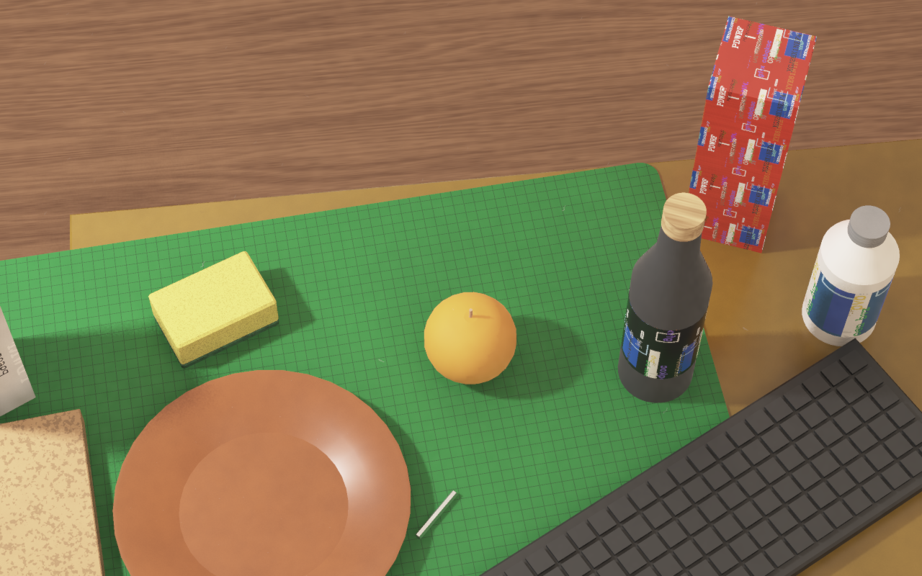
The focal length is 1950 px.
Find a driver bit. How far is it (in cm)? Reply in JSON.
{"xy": [436, 515], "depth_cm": 148.3}
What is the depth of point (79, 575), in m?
1.436
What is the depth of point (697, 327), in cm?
145.3
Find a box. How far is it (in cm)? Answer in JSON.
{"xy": [748, 129], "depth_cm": 147.9}
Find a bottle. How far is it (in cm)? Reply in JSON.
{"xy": [851, 278], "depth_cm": 148.6}
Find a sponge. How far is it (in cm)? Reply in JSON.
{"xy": [214, 309], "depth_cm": 154.0}
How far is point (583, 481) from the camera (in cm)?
150.4
